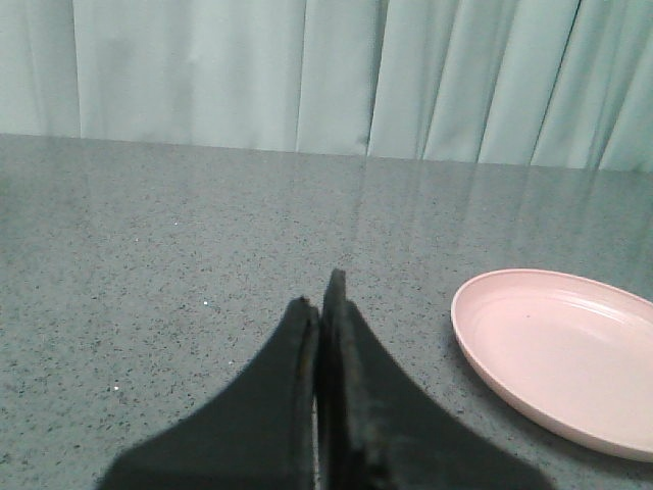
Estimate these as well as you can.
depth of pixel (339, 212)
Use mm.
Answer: ~597 mm
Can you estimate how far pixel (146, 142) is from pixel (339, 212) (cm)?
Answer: ~36 cm
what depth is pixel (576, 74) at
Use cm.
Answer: ~80 cm
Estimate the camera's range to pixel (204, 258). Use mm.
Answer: ~466 mm
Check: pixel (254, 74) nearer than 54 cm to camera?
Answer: No
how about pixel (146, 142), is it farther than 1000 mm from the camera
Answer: No
